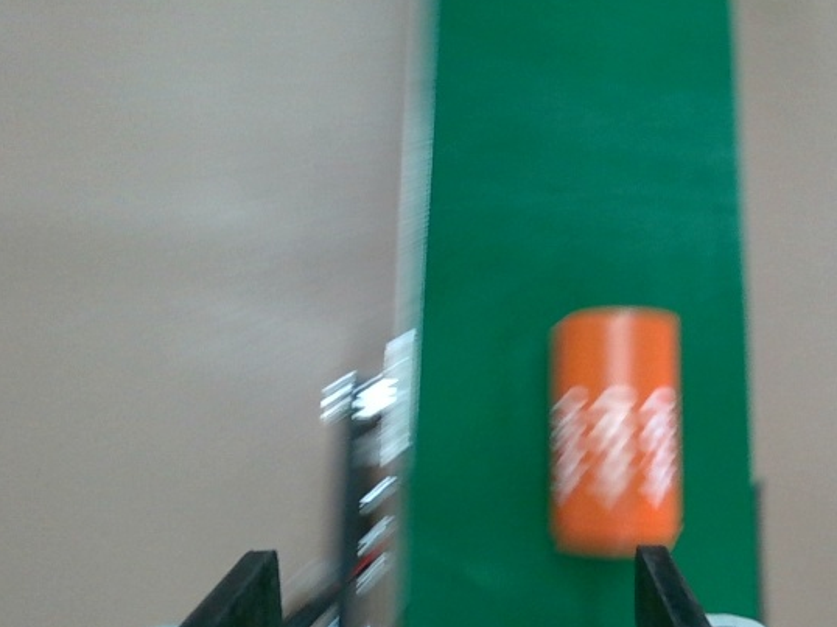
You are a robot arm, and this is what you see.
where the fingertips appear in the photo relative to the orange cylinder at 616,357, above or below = below
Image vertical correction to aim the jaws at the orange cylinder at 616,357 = up
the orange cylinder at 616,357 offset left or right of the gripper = right 2.1 in
